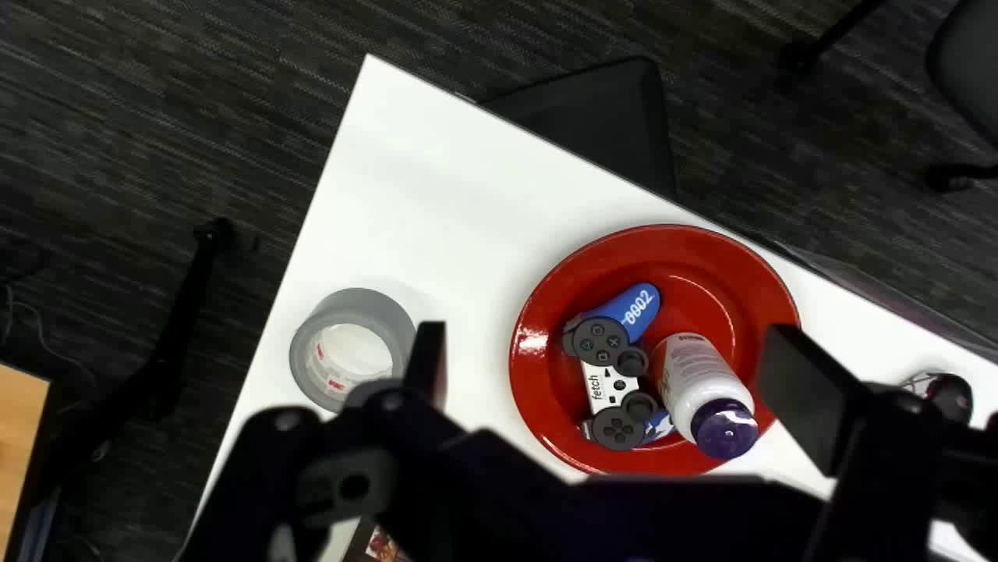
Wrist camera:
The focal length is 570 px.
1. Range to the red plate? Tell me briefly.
20.4 inches.
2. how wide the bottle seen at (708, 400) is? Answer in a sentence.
That'd be about 2.5 inches.
